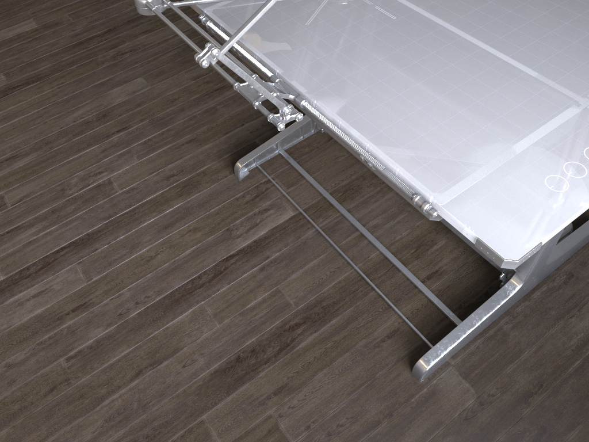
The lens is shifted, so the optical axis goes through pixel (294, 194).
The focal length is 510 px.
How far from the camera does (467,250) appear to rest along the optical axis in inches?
70.3

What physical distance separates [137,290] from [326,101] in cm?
105

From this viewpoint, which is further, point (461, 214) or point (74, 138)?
point (74, 138)

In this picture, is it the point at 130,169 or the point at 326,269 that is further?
the point at 130,169

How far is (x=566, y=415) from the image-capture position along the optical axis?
1.42m

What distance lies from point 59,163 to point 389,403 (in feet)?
5.53

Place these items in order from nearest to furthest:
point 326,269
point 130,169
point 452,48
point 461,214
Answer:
1. point 461,214
2. point 452,48
3. point 326,269
4. point 130,169

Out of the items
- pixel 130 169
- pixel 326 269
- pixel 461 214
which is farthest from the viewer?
pixel 130 169

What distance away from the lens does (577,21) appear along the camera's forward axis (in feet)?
4.25

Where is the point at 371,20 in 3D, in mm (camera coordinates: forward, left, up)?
(1359, -205, 464)

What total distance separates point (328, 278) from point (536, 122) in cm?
91

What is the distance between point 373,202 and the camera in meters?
1.96

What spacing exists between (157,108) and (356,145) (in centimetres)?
160

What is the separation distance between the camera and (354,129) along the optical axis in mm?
1089

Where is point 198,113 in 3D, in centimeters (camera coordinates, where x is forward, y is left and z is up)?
(237, 45, 38)

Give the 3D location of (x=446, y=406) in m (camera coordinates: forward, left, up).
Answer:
(1.46, -0.44, -0.61)

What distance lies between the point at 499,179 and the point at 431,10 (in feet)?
2.01

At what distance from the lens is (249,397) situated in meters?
1.52

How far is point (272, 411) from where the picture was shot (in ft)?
4.89

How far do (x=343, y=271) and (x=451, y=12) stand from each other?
2.93ft

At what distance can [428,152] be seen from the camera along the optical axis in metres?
1.03

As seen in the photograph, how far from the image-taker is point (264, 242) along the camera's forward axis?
6.16 ft

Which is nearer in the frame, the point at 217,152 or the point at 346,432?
the point at 346,432
